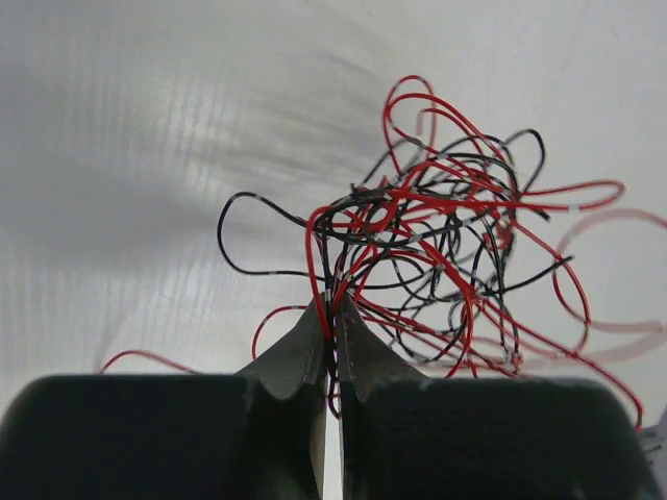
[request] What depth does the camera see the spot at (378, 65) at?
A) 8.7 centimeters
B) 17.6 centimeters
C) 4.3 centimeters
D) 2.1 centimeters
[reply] B
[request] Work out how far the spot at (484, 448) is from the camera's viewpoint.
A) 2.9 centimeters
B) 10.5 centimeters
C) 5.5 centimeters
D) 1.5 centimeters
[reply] A
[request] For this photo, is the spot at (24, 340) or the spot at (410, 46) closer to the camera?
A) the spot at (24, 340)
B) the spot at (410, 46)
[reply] A
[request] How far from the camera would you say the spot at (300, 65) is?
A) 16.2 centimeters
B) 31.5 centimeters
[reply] A
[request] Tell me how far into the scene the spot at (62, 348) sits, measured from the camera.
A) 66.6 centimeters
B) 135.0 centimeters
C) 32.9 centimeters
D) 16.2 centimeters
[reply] D
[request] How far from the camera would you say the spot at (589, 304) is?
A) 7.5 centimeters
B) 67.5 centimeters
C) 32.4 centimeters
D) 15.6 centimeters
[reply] C
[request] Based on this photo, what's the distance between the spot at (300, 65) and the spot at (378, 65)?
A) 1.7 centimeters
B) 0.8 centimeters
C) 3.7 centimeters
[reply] C
